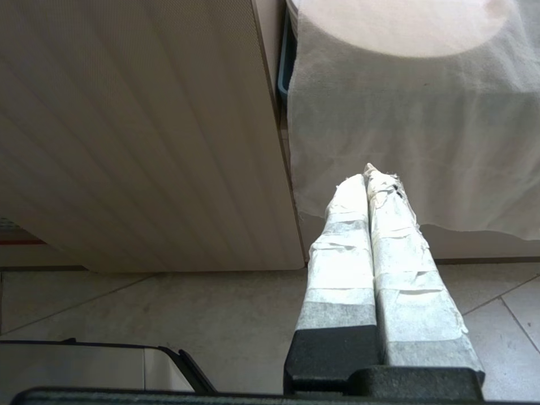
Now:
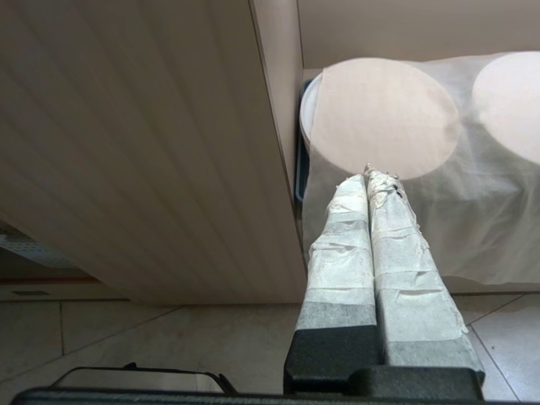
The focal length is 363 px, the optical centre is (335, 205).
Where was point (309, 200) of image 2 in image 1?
[296, 90]
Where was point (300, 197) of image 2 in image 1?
[284, 89]
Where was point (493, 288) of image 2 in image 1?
[529, 251]
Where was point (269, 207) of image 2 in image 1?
[237, 96]
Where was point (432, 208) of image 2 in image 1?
[472, 106]
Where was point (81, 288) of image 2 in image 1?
[22, 251]
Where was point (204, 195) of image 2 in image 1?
[137, 68]
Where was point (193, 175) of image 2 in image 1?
[110, 20]
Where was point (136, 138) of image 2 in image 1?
out of view
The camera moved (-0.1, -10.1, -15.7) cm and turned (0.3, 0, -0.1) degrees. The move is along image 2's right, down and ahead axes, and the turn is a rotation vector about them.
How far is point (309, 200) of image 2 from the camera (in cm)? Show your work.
In image 1: (296, 90)
Lens distortion: small
With the camera's turn undone = (296, 90) rotated by (-0.3, 0, 0.1) degrees = (296, 92)
Parallax in y = 92 − 200 = -108 px
Pixels from centre = 92 − 205 = -113 px
Depth = (focal length × move down − pixels from centre × move ahead) ÷ parallax = (363 × (-10.1) − (-113) × (-15.7)) ÷ (-108) = (-3666.3 − 1774.1) ÷ (-108) = -5440.4 ÷ (-108) = 50.4 cm
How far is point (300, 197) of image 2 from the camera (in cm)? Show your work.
In image 1: (284, 89)
Lens distortion: small
With the camera's turn undone = (284, 89) rotated by (-0.3, 0, 0.1) degrees = (284, 91)
Parallax in y = 91 − 197 = -106 px
Pixels from centre = 91 − 205 = -114 px
Depth = (focal length × move down − pixels from centre × move ahead) ÷ parallax = (363 × (-10.1) − (-114) × (-15.7)) ÷ (-106) = (-3666.3 − 1789.8) ÷ (-106) = -5456.1 ÷ (-106) = 51.5 cm
